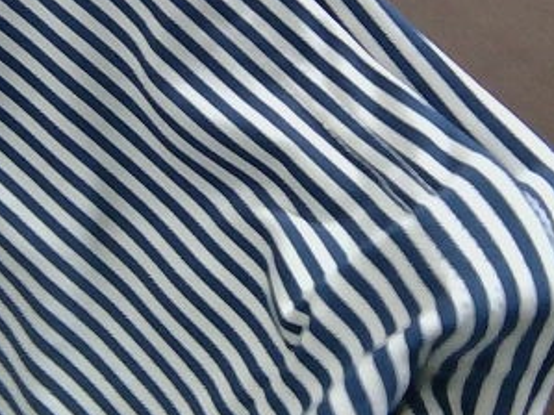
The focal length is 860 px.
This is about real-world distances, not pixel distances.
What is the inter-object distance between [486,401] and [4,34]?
151mm

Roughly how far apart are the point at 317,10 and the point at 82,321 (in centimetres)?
10.0

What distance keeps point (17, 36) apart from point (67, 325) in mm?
79

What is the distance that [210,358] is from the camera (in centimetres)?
21.5

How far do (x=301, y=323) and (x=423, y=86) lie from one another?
64 millimetres

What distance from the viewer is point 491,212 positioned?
195 millimetres

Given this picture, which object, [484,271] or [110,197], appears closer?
[484,271]

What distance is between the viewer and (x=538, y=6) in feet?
0.73

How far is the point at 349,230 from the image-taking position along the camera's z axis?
203 millimetres

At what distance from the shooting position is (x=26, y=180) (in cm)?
22.4

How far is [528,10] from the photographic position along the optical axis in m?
0.22

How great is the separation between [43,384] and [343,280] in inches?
3.32

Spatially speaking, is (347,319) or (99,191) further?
(99,191)

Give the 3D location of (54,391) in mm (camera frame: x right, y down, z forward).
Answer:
(-58, 48, 221)

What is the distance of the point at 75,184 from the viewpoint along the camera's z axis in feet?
0.73

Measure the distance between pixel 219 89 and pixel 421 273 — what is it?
6.7 cm

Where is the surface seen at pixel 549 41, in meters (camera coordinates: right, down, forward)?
(0.068, -0.042, 0.223)

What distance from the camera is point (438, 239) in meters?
0.19

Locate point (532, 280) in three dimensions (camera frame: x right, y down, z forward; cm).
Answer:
(5.3, 1.5, 18.8)

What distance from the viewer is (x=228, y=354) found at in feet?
0.70

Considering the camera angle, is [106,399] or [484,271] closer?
[484,271]
